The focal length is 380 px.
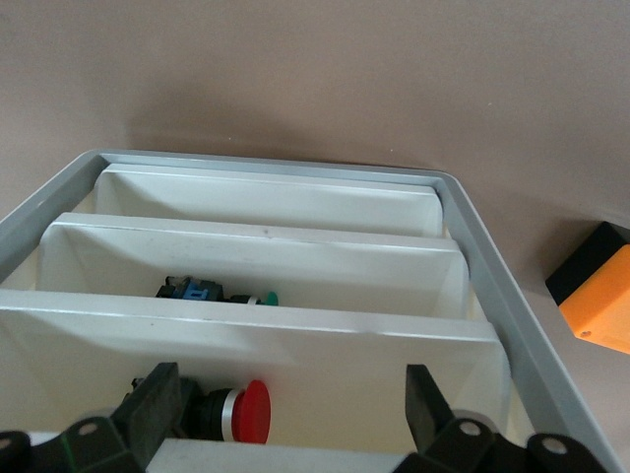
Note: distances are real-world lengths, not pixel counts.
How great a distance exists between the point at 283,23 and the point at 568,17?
17.5 centimetres

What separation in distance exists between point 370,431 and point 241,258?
0.437 feet

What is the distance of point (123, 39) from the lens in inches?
10.15

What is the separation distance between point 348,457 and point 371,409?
8.9cm

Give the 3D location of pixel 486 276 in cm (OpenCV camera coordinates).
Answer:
(9.3, 2.0, 20.9)

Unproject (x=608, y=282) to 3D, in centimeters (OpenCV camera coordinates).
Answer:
(22.6, 3.2, 29.4)

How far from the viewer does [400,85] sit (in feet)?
0.861

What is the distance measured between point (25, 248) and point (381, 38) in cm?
25.0

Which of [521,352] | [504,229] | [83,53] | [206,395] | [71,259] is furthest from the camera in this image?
[504,229]

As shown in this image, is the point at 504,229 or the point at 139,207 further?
the point at 504,229

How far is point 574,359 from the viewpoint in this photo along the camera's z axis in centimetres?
41.3

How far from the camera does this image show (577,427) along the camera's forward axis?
13.7 cm

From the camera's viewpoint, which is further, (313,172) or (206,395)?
(313,172)

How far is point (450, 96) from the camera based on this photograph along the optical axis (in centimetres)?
26.4

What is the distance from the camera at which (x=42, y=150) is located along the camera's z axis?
1.028ft

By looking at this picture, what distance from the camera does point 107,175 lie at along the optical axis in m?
0.282

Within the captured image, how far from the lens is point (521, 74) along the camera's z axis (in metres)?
0.252

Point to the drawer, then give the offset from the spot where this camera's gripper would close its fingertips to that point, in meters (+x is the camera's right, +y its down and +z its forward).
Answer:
[294,285], offset (-0.005, -0.032, 0.094)
